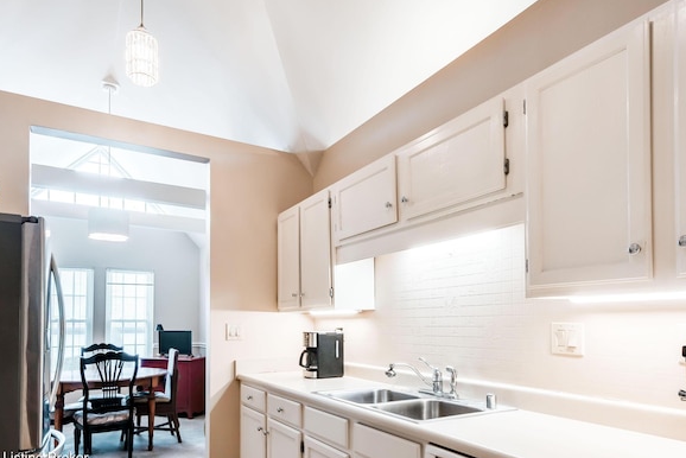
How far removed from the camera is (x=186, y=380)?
6.41 m

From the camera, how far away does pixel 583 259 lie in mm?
1455

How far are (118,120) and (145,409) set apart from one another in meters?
3.17

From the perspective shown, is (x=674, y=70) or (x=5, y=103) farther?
(x=5, y=103)

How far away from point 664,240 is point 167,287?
784 cm

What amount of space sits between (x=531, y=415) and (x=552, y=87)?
1.20 m

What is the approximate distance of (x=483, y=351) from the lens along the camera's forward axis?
2254 mm

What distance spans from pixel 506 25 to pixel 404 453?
6.01ft

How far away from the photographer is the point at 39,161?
17.7 ft

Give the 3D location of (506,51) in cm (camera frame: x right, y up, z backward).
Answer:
(73, 79, -220)

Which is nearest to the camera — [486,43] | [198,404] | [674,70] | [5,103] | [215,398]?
[674,70]

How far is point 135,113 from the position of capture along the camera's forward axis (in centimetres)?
321

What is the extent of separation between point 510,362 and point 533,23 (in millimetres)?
1438

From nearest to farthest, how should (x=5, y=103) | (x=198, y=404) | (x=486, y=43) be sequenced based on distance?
(x=486, y=43) < (x=5, y=103) < (x=198, y=404)

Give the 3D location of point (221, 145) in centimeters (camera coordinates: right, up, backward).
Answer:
(-88, 61, -353)

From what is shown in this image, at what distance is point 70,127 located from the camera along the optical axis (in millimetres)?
3004

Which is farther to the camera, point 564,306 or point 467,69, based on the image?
point 467,69

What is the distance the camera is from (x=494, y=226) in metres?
1.83

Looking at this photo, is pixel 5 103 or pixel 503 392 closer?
pixel 503 392

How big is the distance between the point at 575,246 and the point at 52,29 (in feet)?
9.42

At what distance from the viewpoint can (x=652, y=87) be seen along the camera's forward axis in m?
1.30

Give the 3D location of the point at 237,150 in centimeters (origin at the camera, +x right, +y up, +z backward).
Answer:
(-78, 58, -360)

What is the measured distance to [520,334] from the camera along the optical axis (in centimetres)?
207
